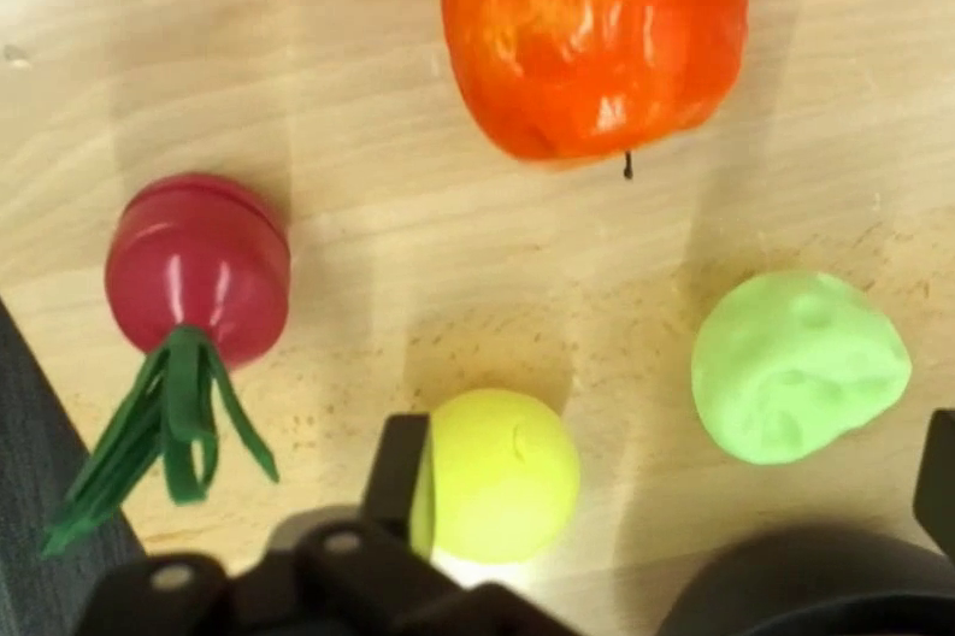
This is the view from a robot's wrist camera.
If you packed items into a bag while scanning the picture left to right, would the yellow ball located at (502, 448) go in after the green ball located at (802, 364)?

no

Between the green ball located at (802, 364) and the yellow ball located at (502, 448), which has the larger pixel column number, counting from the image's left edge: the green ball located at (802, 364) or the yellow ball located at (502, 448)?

the green ball

